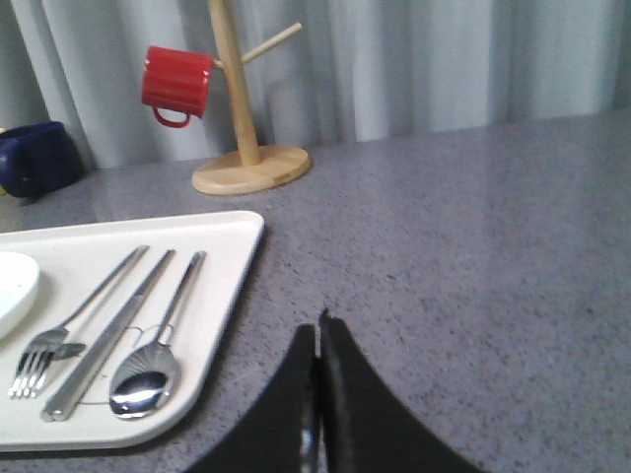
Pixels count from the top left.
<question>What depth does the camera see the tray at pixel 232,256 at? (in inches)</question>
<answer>16.3in</answer>
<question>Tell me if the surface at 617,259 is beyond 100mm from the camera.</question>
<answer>Yes</answer>
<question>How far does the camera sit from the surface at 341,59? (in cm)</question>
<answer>62.9cm</answer>
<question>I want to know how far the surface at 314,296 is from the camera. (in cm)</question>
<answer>34.8cm</answer>
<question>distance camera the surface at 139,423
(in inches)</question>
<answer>10.0in</answer>
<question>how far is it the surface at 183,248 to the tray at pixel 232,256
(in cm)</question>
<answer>5.6cm</answer>
